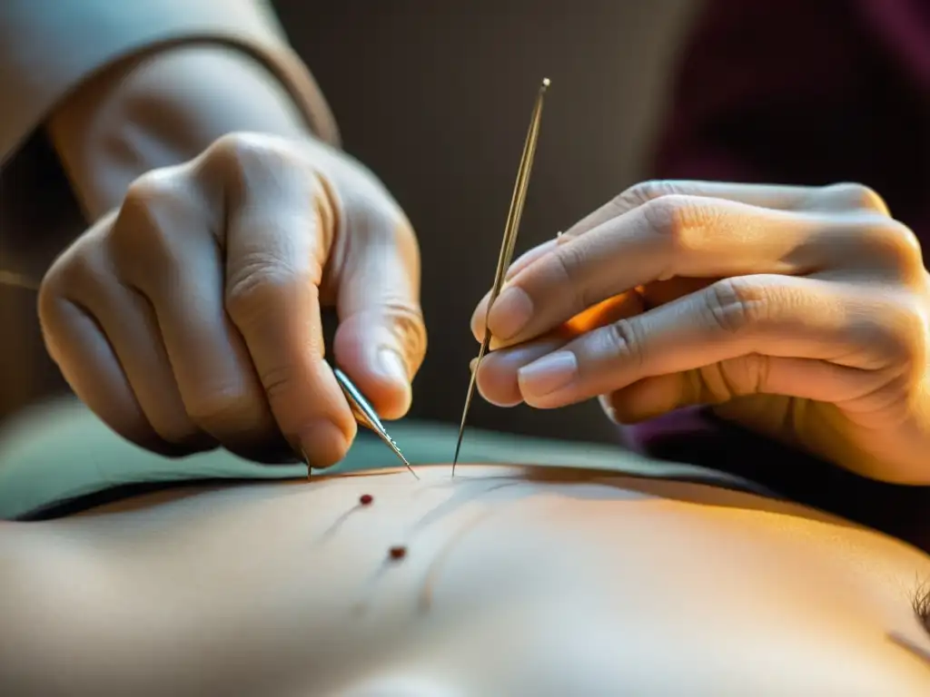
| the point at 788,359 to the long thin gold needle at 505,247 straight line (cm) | 7.9 |
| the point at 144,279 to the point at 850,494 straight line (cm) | 20.9 |
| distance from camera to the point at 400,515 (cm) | 34.1 |
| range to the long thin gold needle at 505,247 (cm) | 36.0 |
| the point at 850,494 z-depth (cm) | 40.2 |
